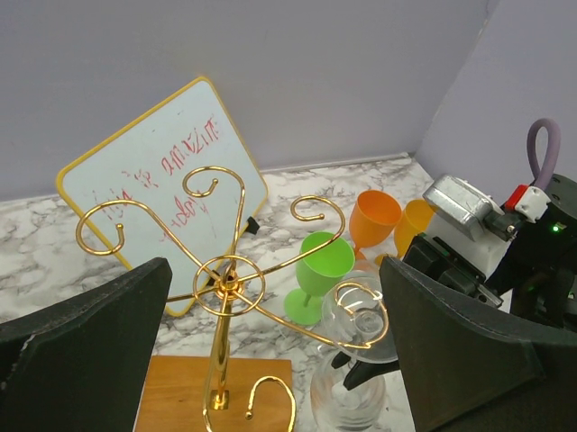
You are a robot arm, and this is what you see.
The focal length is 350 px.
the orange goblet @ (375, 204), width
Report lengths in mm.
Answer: Around 105 mm across.
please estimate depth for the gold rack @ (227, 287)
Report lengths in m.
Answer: The gold rack @ (227, 287) sits about 0.282 m away.
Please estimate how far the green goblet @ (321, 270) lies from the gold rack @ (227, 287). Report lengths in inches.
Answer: The distance is about 11.0 in.
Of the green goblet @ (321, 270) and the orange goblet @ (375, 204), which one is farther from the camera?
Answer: The orange goblet, I'd say.
